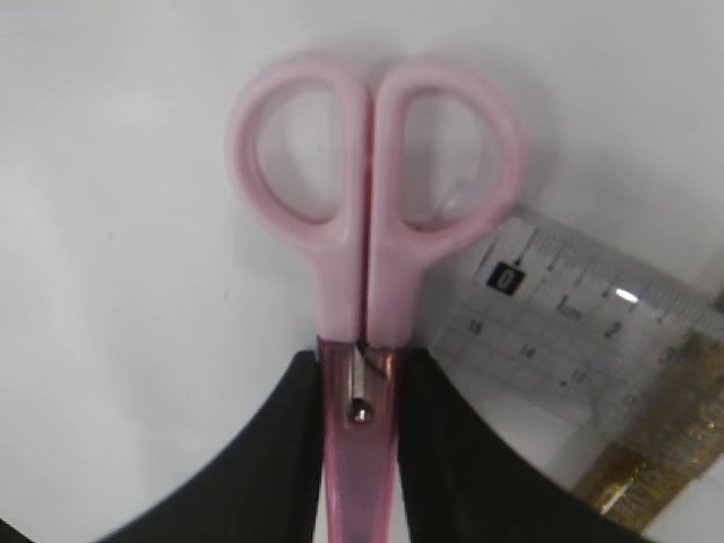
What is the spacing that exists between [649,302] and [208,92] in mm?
91

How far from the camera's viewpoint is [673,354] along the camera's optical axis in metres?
0.11

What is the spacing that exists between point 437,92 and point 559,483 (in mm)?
89

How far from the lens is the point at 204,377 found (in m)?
0.13

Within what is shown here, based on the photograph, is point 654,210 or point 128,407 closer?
point 654,210

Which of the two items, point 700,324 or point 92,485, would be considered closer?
point 700,324

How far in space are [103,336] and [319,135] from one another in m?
0.07

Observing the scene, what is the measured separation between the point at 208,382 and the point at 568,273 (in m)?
0.08

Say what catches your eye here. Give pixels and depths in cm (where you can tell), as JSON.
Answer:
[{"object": "white bench", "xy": [126, 339], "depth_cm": 12.8}, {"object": "clear plastic ruler", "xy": [565, 327]}, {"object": "pink-handled plastic scissors", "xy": [368, 215], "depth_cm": 10.2}]

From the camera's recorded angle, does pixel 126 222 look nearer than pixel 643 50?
No

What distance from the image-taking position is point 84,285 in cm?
12.4

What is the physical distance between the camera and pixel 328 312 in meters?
0.11

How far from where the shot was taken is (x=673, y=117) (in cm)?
9.3

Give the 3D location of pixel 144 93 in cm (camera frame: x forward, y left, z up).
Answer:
(10.5, 4.1, 2.9)

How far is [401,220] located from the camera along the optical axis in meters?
0.10

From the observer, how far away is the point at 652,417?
10.7 cm

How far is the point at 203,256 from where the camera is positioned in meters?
0.12

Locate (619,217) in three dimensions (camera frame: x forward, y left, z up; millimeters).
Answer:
(100, -46, 6)
